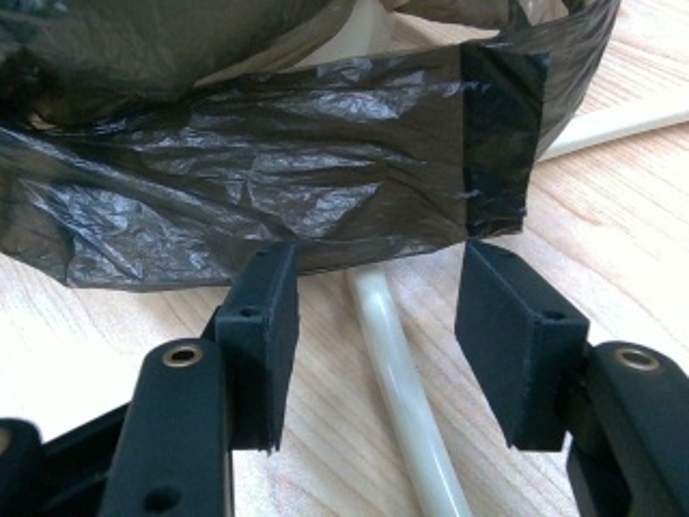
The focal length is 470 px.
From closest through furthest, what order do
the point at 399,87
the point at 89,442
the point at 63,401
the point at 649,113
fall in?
the point at 89,442
the point at 399,87
the point at 63,401
the point at 649,113

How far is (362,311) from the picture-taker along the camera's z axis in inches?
5.60

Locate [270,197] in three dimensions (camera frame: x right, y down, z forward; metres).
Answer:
(-0.015, -0.012, 0.091)

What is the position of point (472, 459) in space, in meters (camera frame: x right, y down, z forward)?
(0.035, 0.055, 0.127)

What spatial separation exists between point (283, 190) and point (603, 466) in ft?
0.226

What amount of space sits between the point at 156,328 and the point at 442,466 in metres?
0.094

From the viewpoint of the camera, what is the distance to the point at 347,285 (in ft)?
0.490

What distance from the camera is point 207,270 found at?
94 mm

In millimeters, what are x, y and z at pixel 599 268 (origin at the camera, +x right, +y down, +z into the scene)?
(81, 3, 150)

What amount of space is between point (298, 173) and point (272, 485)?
0.282 ft

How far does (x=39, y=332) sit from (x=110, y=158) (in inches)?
3.56

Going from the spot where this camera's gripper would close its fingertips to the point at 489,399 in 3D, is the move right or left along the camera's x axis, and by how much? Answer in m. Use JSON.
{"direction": "right", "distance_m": 0.021}

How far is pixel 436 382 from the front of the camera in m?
0.137

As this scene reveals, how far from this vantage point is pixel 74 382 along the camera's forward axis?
141 mm

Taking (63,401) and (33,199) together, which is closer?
(33,199)

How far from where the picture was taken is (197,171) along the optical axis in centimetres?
8.8

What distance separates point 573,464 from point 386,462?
67 mm

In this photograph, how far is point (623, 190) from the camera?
16.2 centimetres

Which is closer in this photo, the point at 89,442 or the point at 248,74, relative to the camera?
the point at 89,442

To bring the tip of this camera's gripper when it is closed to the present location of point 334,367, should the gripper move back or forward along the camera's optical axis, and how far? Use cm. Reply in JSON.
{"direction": "forward", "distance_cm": 2.7}

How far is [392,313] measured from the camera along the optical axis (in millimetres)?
140

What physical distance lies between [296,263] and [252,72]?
0.139 ft

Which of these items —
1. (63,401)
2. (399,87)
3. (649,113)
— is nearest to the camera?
(399,87)

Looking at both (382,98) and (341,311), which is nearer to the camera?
(382,98)

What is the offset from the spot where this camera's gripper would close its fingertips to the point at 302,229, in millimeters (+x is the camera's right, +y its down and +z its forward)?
(-15, -12, -18)

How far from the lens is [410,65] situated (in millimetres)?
92

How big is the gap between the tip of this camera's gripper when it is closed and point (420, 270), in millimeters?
44
